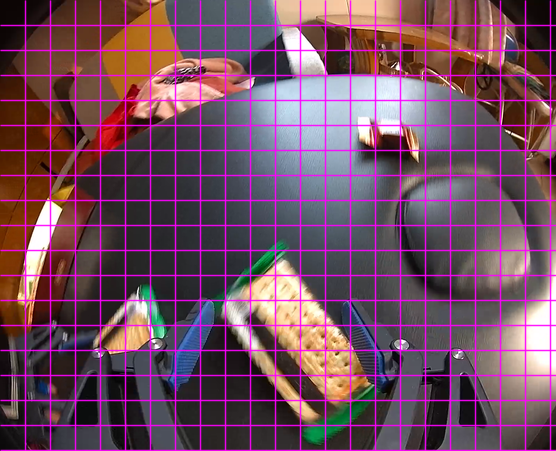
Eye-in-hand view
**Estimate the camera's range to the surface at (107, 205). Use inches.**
The depth is 9.4 inches.

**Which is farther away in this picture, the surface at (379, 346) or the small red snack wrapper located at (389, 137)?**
The small red snack wrapper located at (389, 137) sits farther back.

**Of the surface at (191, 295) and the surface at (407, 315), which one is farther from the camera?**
My answer is the surface at (191, 295).

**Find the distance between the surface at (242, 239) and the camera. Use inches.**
It's 6.2 inches away.

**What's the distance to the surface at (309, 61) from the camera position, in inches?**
Close to 11.9 inches.

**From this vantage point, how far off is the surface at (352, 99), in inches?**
7.9 inches or so.

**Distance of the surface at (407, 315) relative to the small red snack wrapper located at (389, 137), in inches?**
I'd say 5.5 inches.

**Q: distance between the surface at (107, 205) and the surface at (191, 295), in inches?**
Estimated: 9.0 inches.

